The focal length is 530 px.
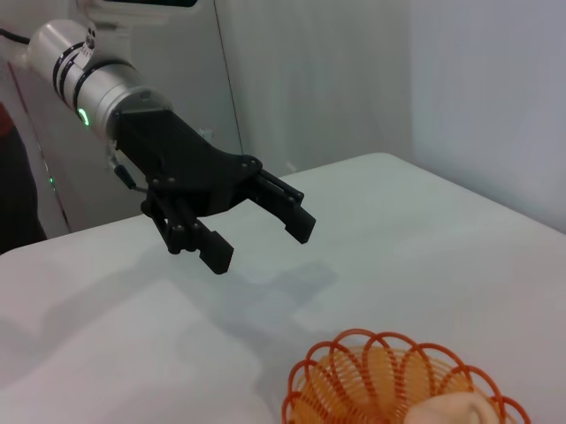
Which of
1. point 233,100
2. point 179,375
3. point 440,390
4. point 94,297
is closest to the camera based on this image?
point 440,390

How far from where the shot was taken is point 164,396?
1.456ft

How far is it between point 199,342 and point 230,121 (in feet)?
4.55

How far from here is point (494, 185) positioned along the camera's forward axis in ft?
2.38

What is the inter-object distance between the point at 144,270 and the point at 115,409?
218 mm

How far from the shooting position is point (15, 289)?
0.62m

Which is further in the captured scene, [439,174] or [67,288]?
[439,174]

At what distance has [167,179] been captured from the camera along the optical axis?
36.0 centimetres

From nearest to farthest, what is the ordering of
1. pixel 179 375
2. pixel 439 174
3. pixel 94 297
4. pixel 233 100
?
pixel 179 375 < pixel 94 297 < pixel 439 174 < pixel 233 100

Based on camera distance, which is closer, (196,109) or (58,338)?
(58,338)

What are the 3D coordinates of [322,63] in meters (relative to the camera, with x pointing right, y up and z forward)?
(0.067, 0.306, 1.088)

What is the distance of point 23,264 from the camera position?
0.68 metres

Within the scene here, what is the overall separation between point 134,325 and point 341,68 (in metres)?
0.67

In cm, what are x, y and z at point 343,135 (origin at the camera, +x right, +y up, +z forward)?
(11.1, 16.0, 109.3)

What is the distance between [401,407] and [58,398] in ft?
0.93

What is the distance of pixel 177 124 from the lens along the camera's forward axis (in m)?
0.40

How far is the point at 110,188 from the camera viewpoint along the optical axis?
1896mm

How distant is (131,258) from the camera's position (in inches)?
26.04

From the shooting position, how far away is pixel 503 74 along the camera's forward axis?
0.66 m

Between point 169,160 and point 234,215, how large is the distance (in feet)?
1.22

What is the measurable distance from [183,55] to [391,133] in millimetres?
984

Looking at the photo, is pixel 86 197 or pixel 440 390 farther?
pixel 86 197

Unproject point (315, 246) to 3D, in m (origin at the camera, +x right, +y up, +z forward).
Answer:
(0.032, -0.039, 0.644)
